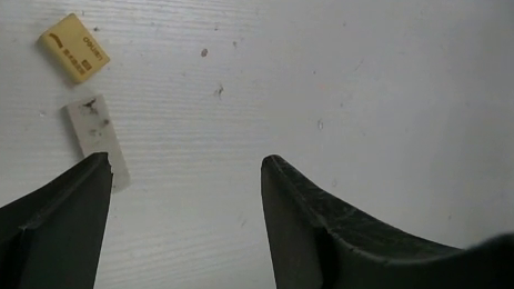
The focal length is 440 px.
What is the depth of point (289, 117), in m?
0.308
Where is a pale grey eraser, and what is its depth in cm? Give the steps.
Location: (97, 133)
Opposite edges: (82, 151), (116, 139)
Apparent span = sqrt((116 - 82)^2 + (151 - 139)^2) = 36 px
True span ≈ 1.9 cm
Distance = focal length * true span / apparent span = 440 * 1.9 / 36 = 23.2 cm
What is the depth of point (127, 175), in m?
0.245
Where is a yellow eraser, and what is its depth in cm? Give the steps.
Location: (74, 47)
Opposite edges: (54, 25), (94, 73)
Apparent span = sqrt((94 - 54)^2 + (73 - 25)^2) = 62 px
True span ≈ 3.1 cm
Distance = focal length * true span / apparent span = 440 * 3.1 / 62 = 22.0 cm
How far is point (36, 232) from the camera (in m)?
0.084
